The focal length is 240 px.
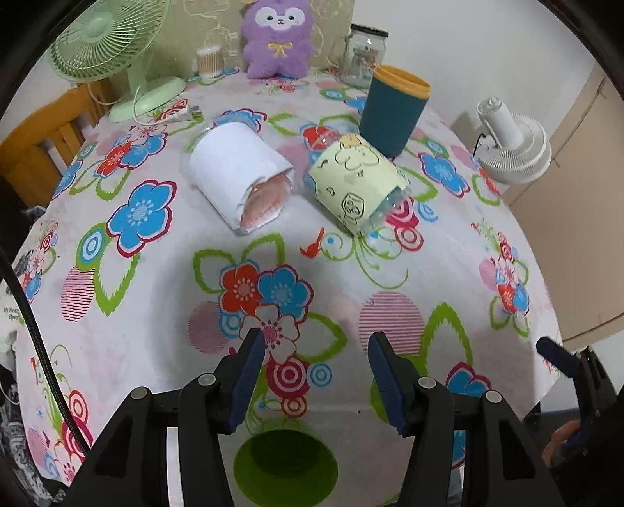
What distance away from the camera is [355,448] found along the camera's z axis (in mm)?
131

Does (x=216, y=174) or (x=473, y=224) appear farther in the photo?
(x=473, y=224)

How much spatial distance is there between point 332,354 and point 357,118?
0.323 m

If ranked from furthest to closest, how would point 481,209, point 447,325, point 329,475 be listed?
1. point 481,209
2. point 447,325
3. point 329,475

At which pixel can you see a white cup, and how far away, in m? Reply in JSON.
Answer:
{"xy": [240, 175], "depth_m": 0.141}

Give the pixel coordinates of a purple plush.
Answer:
(277, 39)

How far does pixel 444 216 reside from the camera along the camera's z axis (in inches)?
9.15

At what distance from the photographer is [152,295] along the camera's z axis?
6.19 inches

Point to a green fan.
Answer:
(112, 51)

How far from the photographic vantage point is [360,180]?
155mm

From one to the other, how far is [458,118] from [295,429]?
3.033 feet

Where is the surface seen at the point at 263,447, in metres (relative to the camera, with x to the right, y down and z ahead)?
(-0.034, 0.115, 0.124)

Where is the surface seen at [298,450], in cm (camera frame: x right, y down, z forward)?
(-1.0, 11.6, 12.5)

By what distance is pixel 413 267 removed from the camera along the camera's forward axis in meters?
0.198

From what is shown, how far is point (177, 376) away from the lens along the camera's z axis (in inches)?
5.36

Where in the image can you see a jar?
(364, 54)

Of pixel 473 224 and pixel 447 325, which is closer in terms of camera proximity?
pixel 447 325

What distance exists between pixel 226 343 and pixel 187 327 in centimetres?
3.2

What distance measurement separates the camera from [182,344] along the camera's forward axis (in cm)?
14.7

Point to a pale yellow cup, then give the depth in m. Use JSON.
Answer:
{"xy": [357, 183], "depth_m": 0.156}

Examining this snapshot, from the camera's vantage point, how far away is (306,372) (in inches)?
5.97

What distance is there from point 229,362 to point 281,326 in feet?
0.260
